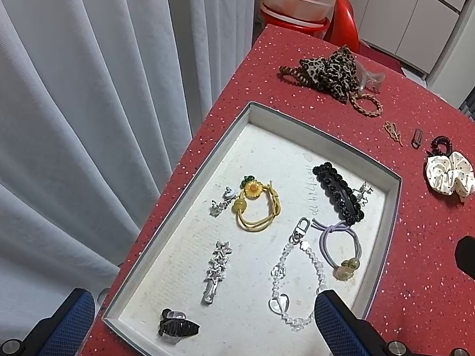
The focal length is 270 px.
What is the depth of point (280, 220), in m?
0.267
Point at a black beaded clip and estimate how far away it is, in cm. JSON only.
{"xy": [337, 192], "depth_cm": 26.5}
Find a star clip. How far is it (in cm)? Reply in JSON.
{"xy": [215, 278], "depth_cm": 24.9}
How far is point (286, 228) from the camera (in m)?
0.263
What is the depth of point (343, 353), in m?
0.077
